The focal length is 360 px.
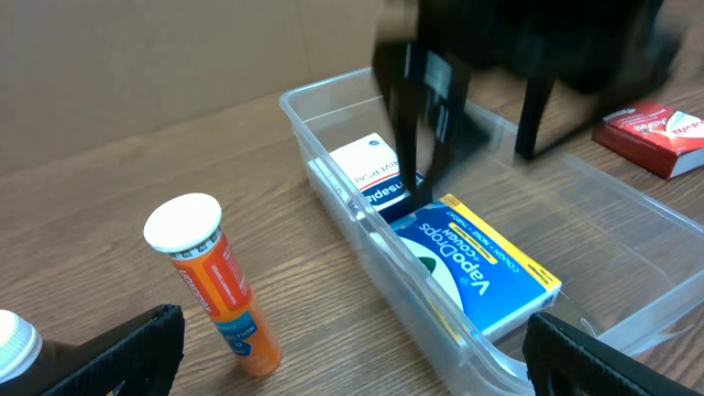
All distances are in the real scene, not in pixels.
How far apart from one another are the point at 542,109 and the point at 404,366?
18.5 centimetres

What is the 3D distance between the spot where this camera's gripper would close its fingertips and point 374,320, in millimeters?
174

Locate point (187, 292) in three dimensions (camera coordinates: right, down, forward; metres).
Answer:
(-0.141, 0.078, 0.301)

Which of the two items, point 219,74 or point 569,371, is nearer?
point 569,371

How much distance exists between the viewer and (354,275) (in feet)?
0.96

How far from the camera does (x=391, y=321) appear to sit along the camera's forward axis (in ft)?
0.85

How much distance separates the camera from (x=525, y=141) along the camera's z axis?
0.22 meters

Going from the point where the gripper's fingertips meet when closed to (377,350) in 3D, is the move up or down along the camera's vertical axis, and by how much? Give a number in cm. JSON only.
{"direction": "down", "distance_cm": 6.9}

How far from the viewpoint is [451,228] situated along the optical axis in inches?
7.77

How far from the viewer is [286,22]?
55.0 centimetres

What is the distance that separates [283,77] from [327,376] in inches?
19.43

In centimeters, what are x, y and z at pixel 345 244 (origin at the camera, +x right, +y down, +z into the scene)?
(-0.7, 4.0, 32.1)

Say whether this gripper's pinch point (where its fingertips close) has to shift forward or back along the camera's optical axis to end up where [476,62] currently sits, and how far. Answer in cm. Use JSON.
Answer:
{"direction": "forward", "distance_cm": 4.2}

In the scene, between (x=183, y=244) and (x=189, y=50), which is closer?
(x=183, y=244)

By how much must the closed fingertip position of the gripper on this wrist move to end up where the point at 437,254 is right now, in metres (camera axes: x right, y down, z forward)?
(0.044, -0.005, 0.091)

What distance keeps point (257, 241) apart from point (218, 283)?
0.17 meters

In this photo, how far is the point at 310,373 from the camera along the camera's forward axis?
0.776 ft

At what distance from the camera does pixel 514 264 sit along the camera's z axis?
176 mm

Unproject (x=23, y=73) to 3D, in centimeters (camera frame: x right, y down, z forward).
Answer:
(-41.7, -16.0, 44.7)

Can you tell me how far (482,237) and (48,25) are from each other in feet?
1.82

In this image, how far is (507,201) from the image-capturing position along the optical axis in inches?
13.19

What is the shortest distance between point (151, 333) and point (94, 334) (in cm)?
26.5

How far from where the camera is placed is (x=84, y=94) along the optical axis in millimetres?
486

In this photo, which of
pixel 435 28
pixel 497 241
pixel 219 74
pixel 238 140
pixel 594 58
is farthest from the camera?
pixel 219 74

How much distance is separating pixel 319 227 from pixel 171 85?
0.36 metres

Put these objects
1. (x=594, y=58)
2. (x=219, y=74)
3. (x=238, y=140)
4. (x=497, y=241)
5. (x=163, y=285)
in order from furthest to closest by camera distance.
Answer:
(x=219, y=74), (x=238, y=140), (x=163, y=285), (x=497, y=241), (x=594, y=58)

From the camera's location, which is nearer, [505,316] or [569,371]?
[569,371]
